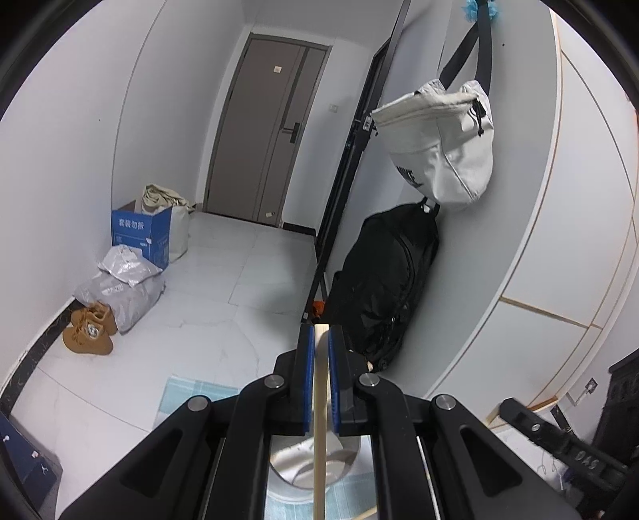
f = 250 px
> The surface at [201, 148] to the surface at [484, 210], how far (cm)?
235.6 cm.
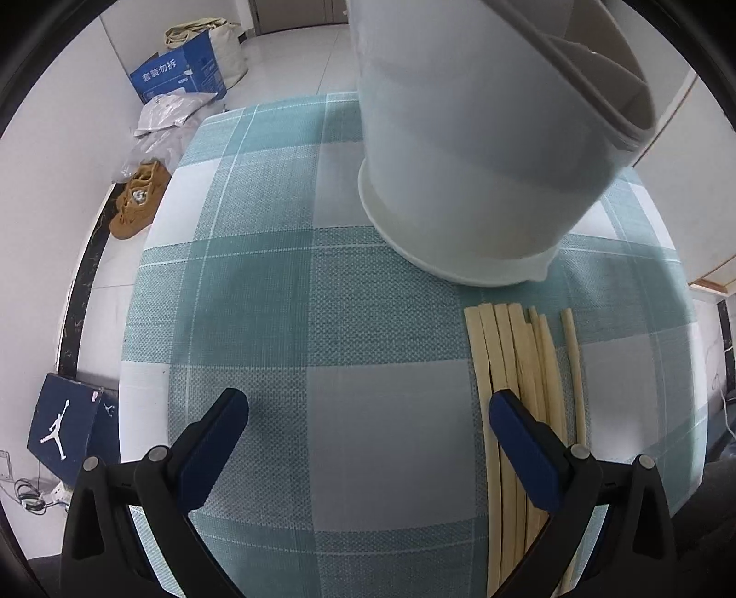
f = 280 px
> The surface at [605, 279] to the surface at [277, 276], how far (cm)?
20.8 cm.
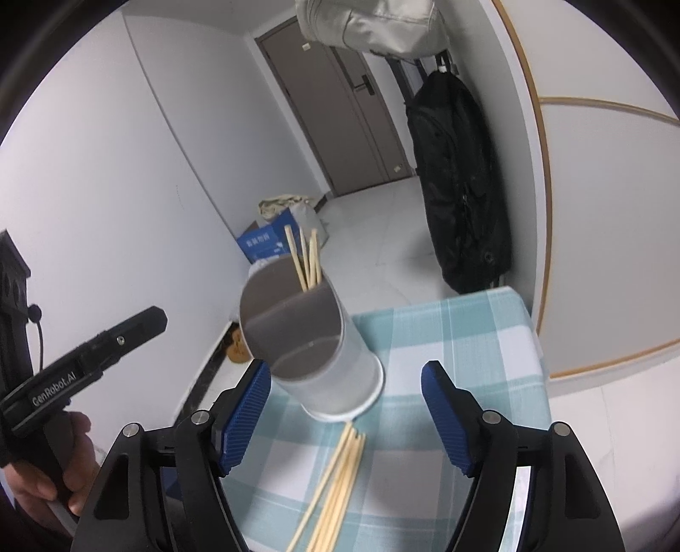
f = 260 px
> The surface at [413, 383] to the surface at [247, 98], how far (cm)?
229.8 cm.
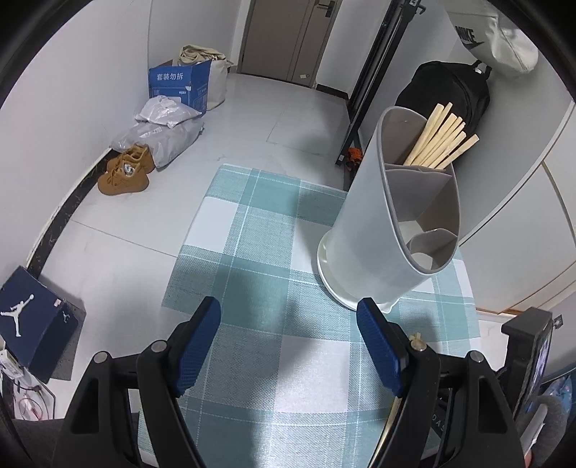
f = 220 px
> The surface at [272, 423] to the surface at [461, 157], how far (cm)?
61.8 cm.
